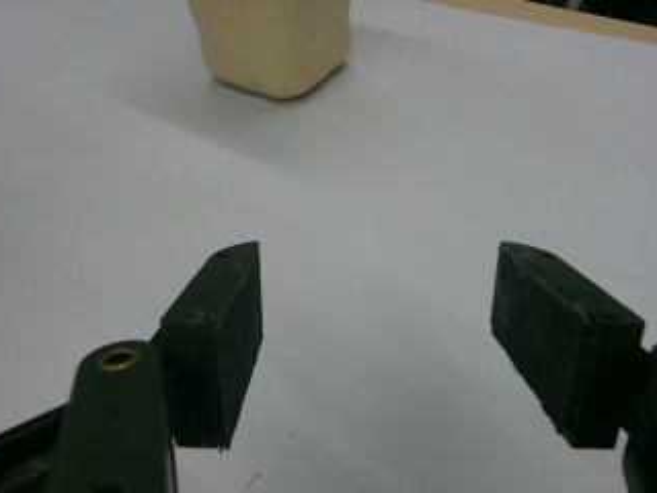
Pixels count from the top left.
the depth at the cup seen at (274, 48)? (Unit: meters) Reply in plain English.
From the lens, the cup seen at (274, 48) is about 0.255 m away.
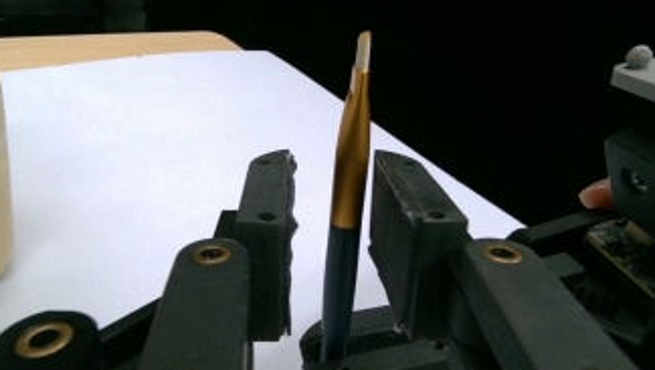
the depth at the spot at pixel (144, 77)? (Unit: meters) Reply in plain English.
From the lens, the spot at pixel (144, 77) is about 0.409 m away.
